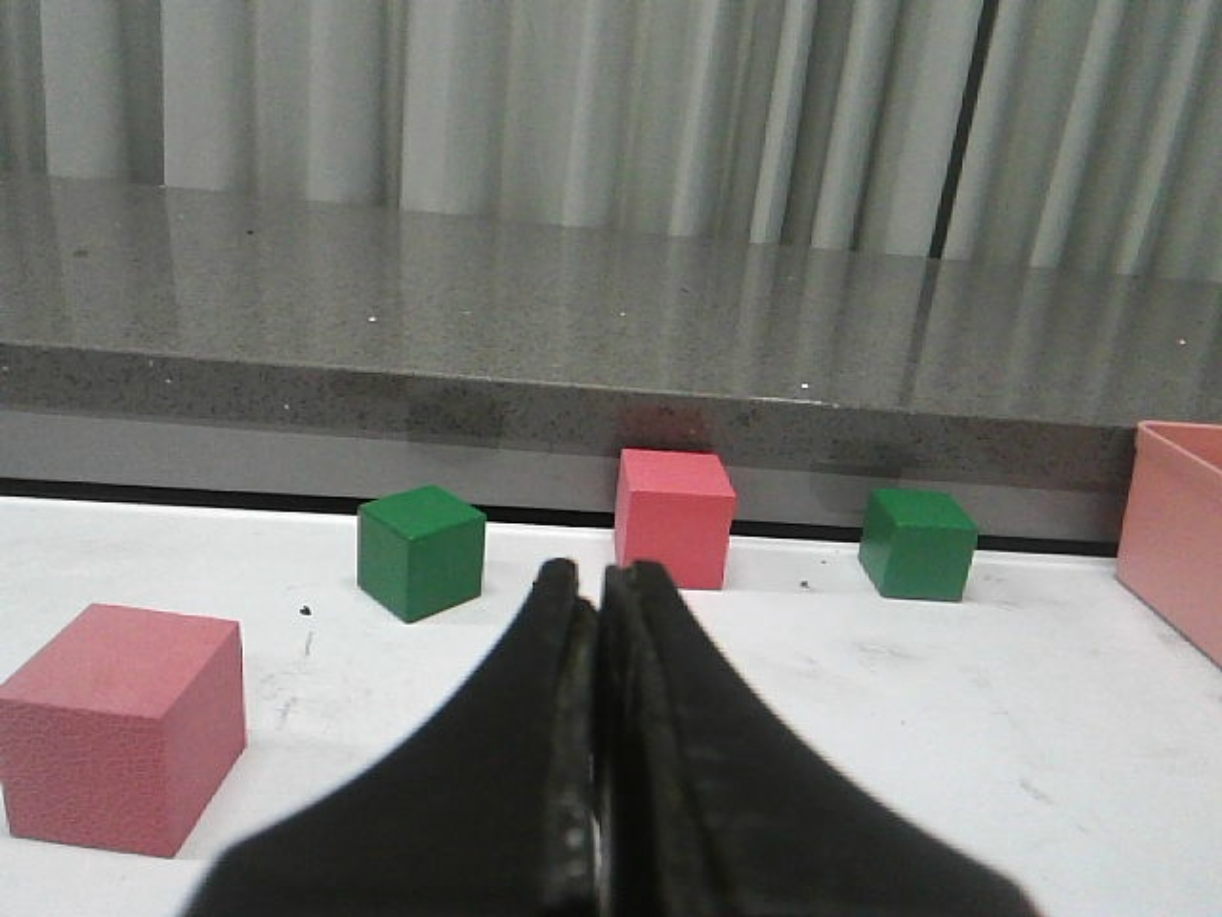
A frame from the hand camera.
Is the green cube @ (x=417, y=535) less than 10 centimeters wide from edge to edge? Answer in JSON.
=> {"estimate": true}
To get to the pink cube @ (x=125, y=715) in this view, which way must the pink bin @ (x=1169, y=562) slide, left or right? Answer in JSON.
=> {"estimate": "left"}
If the pink bin @ (x=1169, y=562) were picked up and set down at the green cube @ (x=417, y=535), which way would it have moved across the image: left or right? Answer in JSON.
=> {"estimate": "left"}
The pink cube @ (x=125, y=715) remains still. In the picture, must the green cube @ (x=417, y=535) travel down or up to get to it? Answer in JSON.
=> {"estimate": "down"}
Thinking about the pink cube @ (x=125, y=715), would the green cube @ (x=417, y=535) need to go farther away from the camera or closer to the camera to end up in the same spot? Answer in JSON.
=> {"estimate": "closer"}
Which direction in the image, down or up, should the pink cube @ (x=125, y=715) be moved toward the pink bin @ (x=1169, y=562)? Answer in JSON.
=> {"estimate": "up"}
Moving the pink bin @ (x=1169, y=562) so it sits at the pink cube @ (x=125, y=715): farther from the camera, or closer to the camera? Answer in JSON.
=> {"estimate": "closer"}
